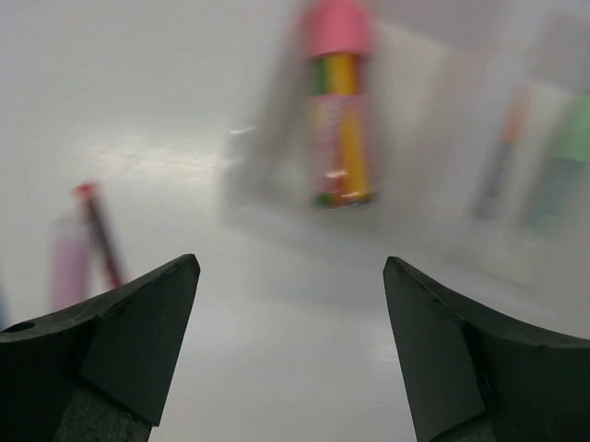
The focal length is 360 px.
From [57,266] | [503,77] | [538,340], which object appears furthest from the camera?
[57,266]

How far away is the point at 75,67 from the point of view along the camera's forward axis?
257 millimetres

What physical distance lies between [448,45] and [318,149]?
0.12 metres

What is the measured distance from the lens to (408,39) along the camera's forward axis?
0.25 metres

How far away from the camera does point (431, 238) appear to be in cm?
27.0

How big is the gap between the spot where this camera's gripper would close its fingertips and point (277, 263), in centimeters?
12.7

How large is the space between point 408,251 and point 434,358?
7.36 inches

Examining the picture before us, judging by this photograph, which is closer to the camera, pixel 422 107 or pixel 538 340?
pixel 538 340

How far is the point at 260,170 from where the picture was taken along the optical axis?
26.5cm

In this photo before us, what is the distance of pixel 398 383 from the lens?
0.29 metres

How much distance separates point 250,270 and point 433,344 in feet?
0.65

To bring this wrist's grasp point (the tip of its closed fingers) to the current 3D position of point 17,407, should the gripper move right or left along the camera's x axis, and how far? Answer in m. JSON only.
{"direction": "left", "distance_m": 0.042}

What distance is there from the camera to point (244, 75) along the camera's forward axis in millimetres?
257

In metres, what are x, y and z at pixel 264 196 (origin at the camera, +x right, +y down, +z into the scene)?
(-0.029, -0.016, 0.268)

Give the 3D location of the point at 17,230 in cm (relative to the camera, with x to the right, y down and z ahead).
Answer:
(-21.8, 0.9, 27.2)

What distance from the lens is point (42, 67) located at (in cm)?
25.7

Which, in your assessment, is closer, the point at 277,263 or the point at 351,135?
the point at 351,135

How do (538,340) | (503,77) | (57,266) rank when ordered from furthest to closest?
(57,266) > (503,77) > (538,340)

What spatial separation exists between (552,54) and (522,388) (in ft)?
0.92

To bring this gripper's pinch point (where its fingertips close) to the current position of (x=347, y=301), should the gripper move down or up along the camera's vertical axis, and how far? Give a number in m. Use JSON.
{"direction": "down", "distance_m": 0.045}

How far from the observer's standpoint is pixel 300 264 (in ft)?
0.90

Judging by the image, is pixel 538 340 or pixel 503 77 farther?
pixel 503 77

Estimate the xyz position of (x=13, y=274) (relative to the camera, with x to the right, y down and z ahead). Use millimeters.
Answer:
(-224, 44, 276)

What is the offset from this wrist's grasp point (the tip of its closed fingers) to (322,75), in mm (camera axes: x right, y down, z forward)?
(17, -106, 71)

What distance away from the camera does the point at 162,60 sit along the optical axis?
0.840 ft

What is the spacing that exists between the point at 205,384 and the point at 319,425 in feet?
0.32

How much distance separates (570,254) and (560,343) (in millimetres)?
261
